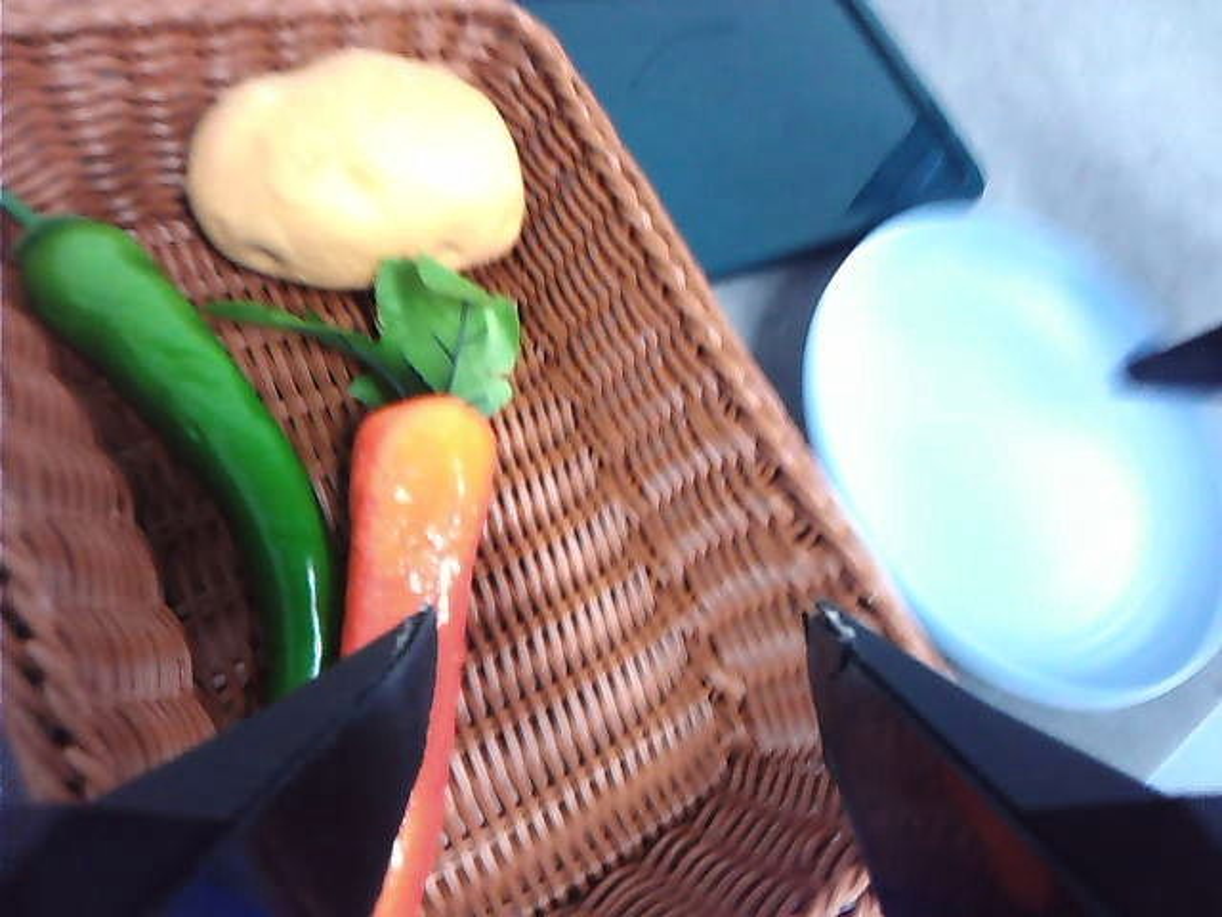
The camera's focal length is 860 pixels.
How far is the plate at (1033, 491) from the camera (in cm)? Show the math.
True span ≈ 22.1 cm
Edge pixels: (899, 218), (1152, 696)
Apparent span = sqrt((1152 - 899)^2 + (696 - 218)^2) = 541 px
Depth = focal length * true span / apparent span = 860 * 22.1 / 541 = 35.1 cm
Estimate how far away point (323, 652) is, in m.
0.213
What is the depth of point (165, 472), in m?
0.233
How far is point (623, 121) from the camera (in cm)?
37.2
